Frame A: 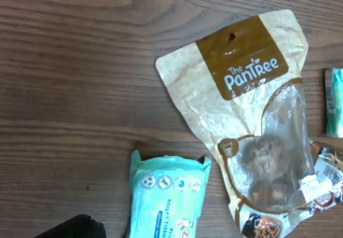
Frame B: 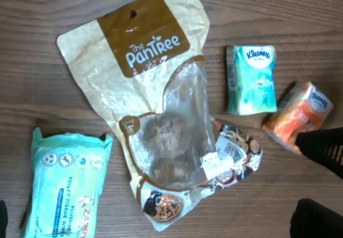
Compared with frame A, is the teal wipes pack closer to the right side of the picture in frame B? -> no
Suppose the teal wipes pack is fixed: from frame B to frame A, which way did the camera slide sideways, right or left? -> left
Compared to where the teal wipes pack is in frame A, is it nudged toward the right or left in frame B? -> left
